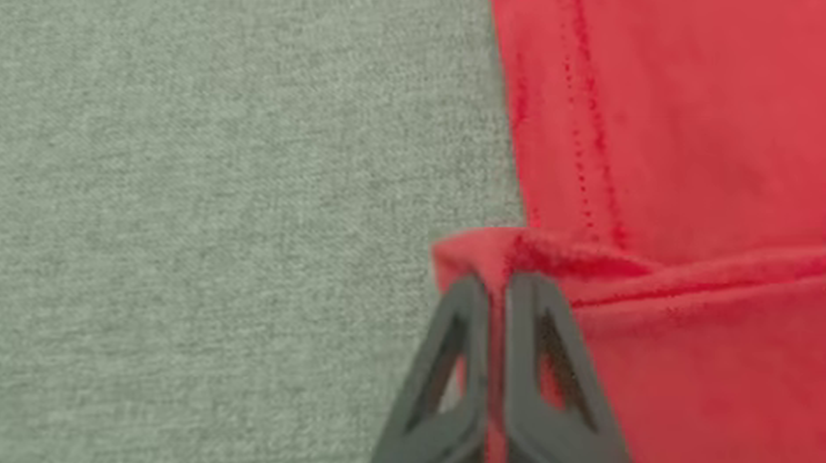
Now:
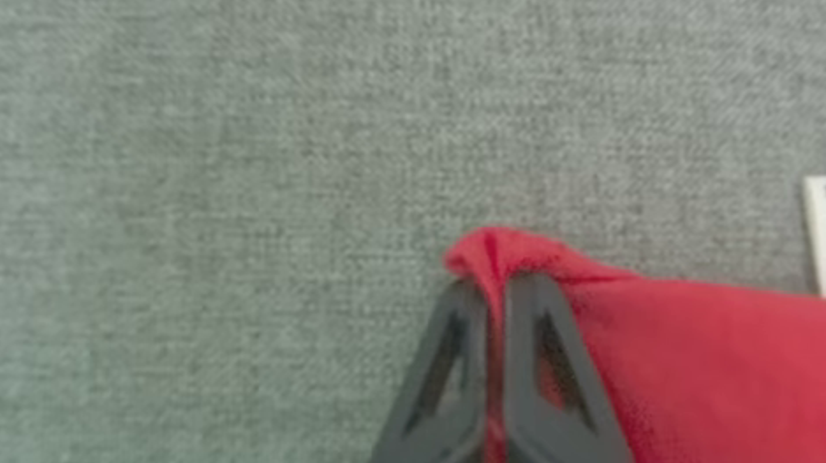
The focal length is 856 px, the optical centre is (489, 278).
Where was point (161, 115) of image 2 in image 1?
out of view
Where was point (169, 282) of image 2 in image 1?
out of view
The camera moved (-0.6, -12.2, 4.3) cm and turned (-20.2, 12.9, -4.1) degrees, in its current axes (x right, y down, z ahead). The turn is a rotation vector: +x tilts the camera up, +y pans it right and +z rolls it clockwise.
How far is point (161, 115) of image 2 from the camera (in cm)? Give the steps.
Same point in image 1: out of view, so can't triangulate
Depth by eye: about 10.3 cm
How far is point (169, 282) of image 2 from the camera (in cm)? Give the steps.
Same point in image 1: out of view, so can't triangulate
Depth by eye: about 9.9 cm
